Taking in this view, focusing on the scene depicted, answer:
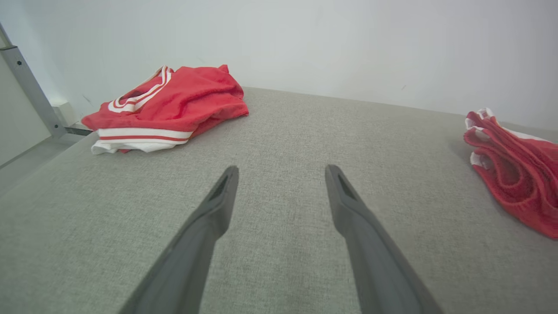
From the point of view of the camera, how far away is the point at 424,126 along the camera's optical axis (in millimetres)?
342

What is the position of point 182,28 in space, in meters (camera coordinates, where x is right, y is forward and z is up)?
(-0.270, 0.569, 0.383)

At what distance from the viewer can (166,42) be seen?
59.6cm

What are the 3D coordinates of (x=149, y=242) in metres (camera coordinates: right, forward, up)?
(-0.112, 0.178, -0.066)

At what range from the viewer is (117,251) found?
0.564 ft

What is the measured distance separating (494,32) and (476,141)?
450 mm

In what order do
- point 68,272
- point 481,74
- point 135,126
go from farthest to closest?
point 481,74, point 135,126, point 68,272

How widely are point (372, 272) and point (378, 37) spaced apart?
0.617m

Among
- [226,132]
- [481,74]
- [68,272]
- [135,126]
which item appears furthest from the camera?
[481,74]

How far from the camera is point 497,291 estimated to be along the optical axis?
15.9cm

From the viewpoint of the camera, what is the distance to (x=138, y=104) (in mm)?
279

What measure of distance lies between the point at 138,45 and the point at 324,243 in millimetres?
763

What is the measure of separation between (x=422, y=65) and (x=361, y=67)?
15.3 cm

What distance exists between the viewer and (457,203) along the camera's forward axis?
21.6 centimetres

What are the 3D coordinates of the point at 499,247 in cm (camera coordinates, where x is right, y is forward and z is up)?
(20.2, 18.4, -7.5)

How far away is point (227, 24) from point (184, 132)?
44.9 centimetres

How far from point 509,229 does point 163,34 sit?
31.94 inches

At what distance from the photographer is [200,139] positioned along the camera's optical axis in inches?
10.97

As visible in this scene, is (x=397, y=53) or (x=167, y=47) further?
(x=167, y=47)

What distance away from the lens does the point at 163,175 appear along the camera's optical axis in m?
0.232

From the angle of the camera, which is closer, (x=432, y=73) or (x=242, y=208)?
(x=242, y=208)

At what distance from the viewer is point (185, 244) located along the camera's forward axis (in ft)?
0.216

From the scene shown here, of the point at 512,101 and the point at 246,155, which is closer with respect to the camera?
the point at 246,155
